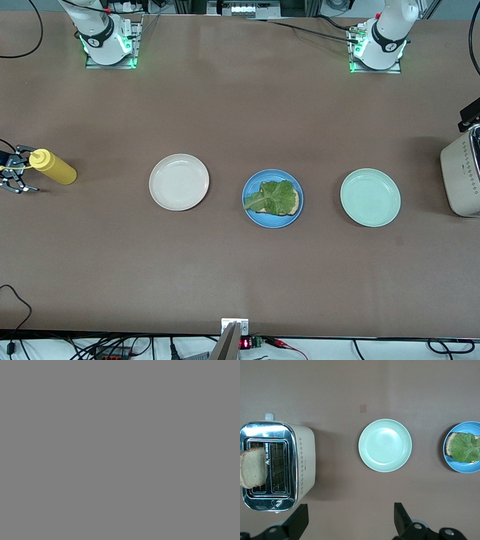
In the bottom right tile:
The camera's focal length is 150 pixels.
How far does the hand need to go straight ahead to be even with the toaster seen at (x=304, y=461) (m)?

0.278 meters

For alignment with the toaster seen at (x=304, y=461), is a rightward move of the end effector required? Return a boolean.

false

